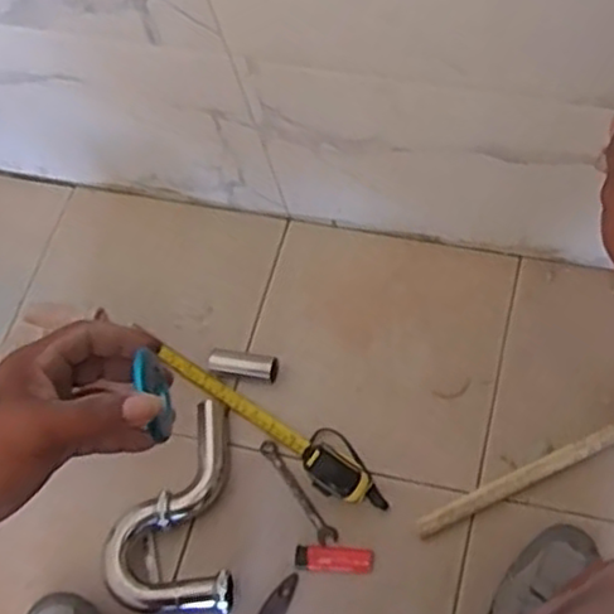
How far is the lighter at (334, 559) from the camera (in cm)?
84.4
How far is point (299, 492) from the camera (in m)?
0.878
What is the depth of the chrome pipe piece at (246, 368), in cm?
93.6
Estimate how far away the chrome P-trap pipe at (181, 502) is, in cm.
86.8
